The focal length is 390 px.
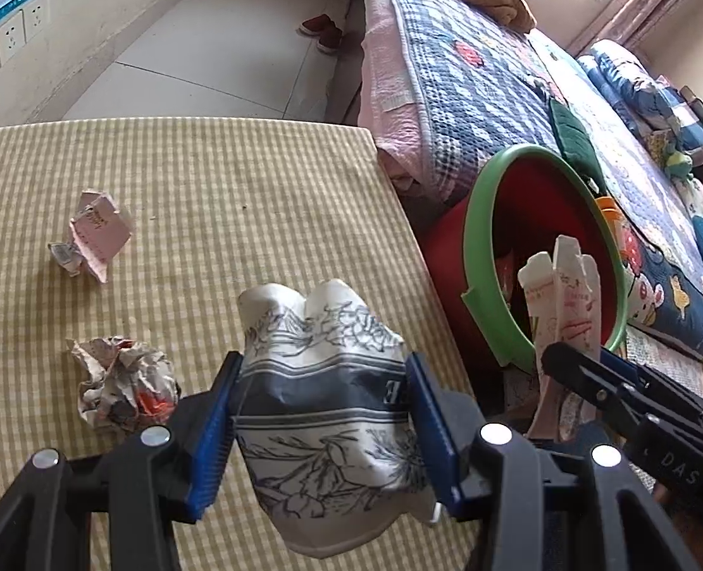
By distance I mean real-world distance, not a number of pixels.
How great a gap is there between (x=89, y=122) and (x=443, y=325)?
41.8cm

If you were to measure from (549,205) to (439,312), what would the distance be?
0.718 ft

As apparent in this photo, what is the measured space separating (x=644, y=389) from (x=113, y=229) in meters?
0.38

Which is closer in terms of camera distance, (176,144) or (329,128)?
(176,144)

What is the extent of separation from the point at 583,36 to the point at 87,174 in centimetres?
319.7

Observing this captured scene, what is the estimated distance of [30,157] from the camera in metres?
0.26

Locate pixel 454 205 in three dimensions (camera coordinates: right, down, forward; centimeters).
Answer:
(13.0, -9.9, 47.3)

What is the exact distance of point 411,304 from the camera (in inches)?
14.87

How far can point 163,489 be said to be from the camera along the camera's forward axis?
2.42 inches

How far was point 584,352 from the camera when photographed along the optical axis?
0.585ft

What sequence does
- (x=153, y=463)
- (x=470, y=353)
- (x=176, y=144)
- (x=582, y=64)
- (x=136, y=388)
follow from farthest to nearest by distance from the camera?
(x=582, y=64)
(x=470, y=353)
(x=176, y=144)
(x=136, y=388)
(x=153, y=463)

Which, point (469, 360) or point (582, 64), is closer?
point (469, 360)

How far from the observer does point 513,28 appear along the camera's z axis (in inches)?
46.17

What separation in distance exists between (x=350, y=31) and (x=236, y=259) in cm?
130.9

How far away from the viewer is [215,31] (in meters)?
1.16

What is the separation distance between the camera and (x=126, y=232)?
264 mm

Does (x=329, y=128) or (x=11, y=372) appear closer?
(x=11, y=372)

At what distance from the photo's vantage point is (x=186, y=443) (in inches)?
2.85

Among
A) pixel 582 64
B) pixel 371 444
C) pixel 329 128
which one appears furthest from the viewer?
pixel 582 64

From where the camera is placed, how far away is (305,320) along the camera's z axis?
11.3cm

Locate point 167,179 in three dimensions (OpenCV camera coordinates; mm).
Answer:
(-169, -96, 321)

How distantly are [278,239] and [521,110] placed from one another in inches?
24.66

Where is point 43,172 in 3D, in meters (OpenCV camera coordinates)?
(-0.281, -0.100, 0.263)
